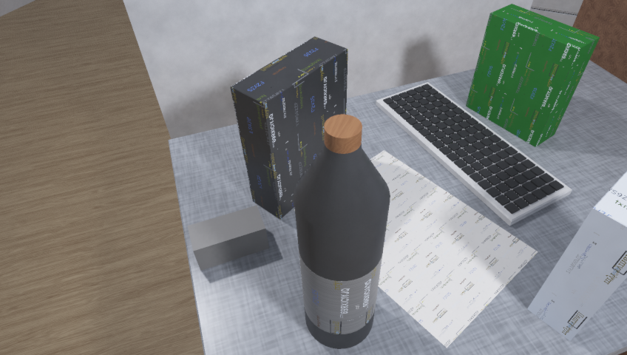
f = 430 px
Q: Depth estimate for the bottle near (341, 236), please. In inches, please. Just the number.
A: 14.5
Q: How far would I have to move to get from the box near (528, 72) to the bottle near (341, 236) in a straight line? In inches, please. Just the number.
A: 21.0
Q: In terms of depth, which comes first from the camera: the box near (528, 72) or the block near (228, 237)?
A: block
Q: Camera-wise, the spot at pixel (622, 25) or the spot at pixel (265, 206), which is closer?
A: spot at pixel (265, 206)
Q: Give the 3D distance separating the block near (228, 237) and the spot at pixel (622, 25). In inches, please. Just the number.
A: 35.0
